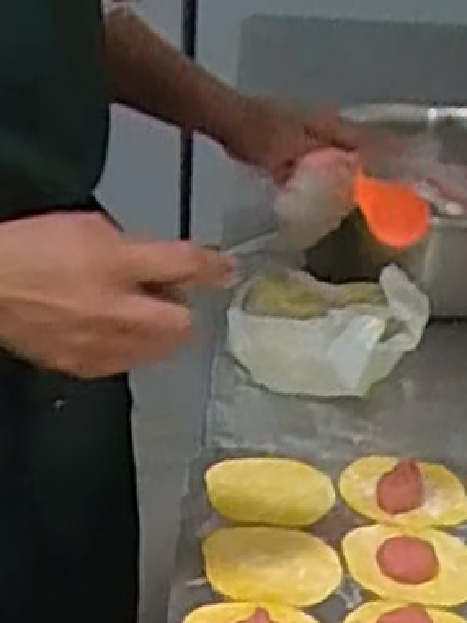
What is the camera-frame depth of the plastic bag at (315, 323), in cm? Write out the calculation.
Edges: (226, 328), (428, 321)
Actual span across the line of sight ≈ 15.8 cm
Span in the image = √((428 − 226)² + (328 − 321)²) = 202 px
Focal length ≈ 1160 px
Distance = focal length × actual span / span in the image = 1160 × 15.8 / 202 = 90.7 cm
